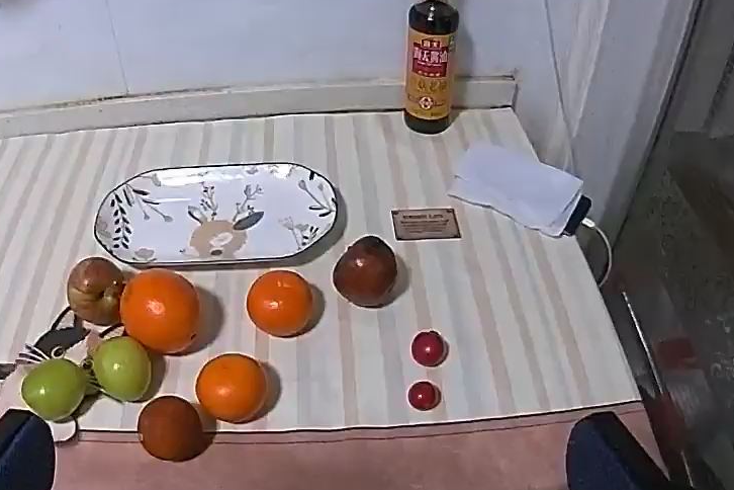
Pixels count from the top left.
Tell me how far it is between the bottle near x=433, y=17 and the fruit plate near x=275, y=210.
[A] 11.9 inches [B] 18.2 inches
[A]
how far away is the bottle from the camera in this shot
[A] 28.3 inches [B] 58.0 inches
[A]
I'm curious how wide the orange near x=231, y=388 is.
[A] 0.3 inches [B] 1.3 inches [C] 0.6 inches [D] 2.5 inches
[D]
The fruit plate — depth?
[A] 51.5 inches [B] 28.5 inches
[B]
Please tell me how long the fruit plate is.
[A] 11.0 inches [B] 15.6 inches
[A]
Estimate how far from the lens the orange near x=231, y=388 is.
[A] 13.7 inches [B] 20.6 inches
[B]
